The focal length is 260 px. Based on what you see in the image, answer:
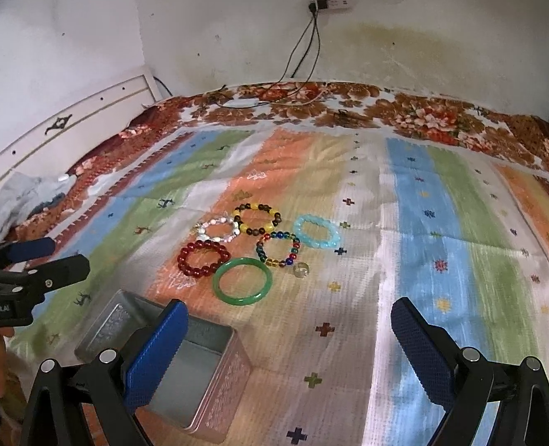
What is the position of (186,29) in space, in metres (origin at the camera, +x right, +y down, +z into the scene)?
(-0.449, -0.945, 0.923)

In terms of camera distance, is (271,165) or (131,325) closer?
(131,325)

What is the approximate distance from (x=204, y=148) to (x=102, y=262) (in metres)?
0.430

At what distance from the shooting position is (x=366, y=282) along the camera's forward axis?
0.928 ft

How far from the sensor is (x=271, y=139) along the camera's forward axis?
656 mm

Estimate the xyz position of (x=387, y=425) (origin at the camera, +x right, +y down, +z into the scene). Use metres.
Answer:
(0.093, 0.173, 0.149)

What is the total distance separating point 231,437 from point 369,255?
0.266 metres

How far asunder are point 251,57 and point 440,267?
3.592ft

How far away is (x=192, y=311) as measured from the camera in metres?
0.277

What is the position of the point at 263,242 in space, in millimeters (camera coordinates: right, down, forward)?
(-15, 28, 360)

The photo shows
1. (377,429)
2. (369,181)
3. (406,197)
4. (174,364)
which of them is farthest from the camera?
(369,181)

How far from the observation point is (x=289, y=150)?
1.951 ft

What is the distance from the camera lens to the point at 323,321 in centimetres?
25.2

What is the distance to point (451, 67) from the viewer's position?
0.691 meters

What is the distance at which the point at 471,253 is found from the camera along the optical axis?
0.290 metres

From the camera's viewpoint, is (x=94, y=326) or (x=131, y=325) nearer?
(x=94, y=326)

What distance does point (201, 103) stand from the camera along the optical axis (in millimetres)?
1022

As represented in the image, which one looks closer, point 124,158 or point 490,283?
point 490,283

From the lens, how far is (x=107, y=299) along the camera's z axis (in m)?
0.288

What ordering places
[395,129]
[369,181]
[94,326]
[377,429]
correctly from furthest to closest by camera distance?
[395,129]
[369,181]
[94,326]
[377,429]

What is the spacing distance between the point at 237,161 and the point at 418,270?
1.487 feet

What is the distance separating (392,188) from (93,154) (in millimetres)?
1004

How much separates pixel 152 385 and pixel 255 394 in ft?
0.530
